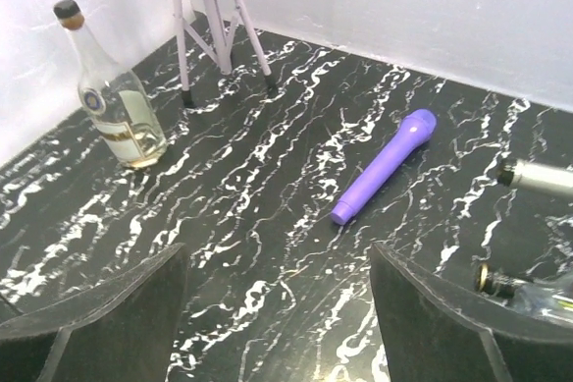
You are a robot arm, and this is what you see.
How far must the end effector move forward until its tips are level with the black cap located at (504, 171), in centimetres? 17.5
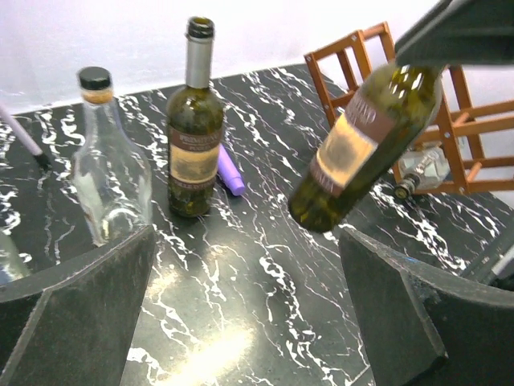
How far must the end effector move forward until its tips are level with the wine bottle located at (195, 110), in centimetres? 23.8
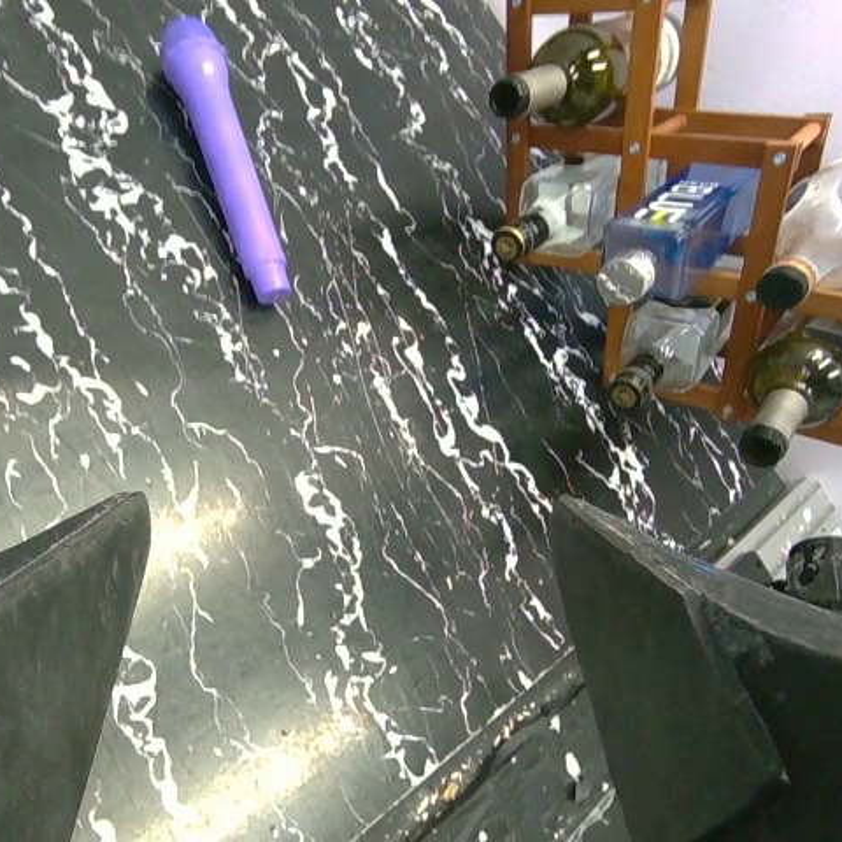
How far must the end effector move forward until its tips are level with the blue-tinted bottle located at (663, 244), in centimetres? 32.5
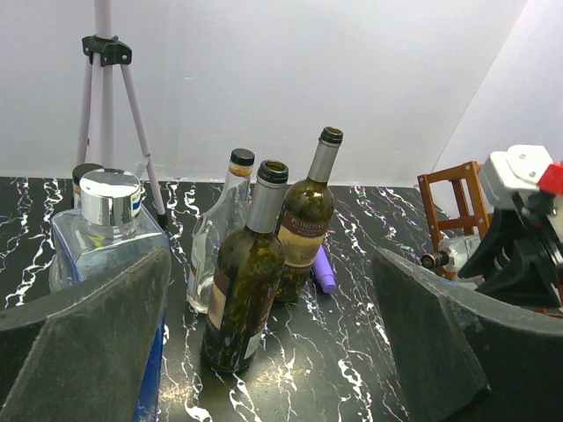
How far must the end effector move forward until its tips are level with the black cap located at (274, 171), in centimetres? 14.8
